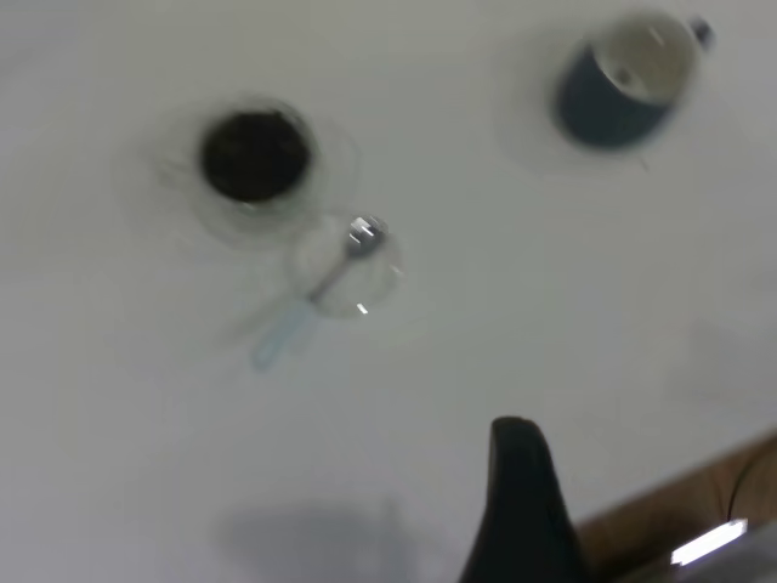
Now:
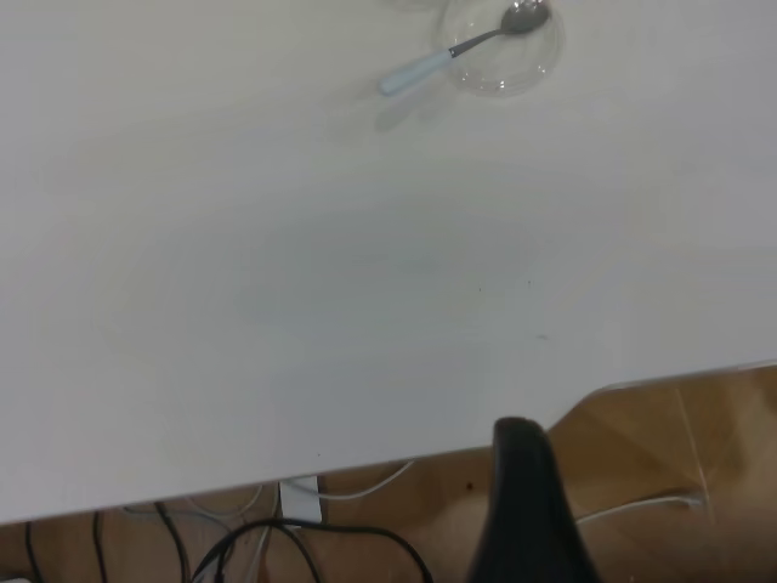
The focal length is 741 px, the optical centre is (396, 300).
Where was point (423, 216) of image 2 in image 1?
[319, 449]
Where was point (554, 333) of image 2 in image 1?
[455, 530]
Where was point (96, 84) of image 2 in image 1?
out of view
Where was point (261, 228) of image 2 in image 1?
[174, 499]
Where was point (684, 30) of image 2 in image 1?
[498, 225]
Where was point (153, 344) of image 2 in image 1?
out of view
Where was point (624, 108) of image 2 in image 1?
[466, 308]
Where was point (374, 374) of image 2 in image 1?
out of view
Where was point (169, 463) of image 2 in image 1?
out of view
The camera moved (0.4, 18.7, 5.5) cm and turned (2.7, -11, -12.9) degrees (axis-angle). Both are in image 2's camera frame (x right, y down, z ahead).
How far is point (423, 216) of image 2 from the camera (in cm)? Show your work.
In image 1: (319, 449)
Lens distortion: small
Without the rotation = (319, 449) rotated by (-2.7, 11, 12.9) degrees = (425, 479)
Shift in y = 479 − 216 = 263 px
Pixels from centre = 479 − 300 = 179 px
Depth = (focal length × move down − pixels from centre × move ahead) ÷ shift = (741 × 18.7 − 179 × 5.5) ÷ 263 = (13856.7 − 984.5) ÷ 263 = 12872.2 ÷ 263 = 48.9 cm
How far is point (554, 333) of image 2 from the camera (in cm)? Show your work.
In image 1: (455, 530)
Lens distortion: small
Without the rotation = (455, 530) rotated by (-2.7, 11, 12.9) degrees = (543, 600)
Shift in y = 600 − 333 = 267 px
Pixels from centre = 600 − 300 = 300 px
Depth = (focal length × move down − pixels from centre × move ahead) ÷ shift = (741 × 18.7 − 300 × 5.5) ÷ 267 = (13856.7 − 1650) ÷ 267 = 12206.7 ÷ 267 = 45.7 cm
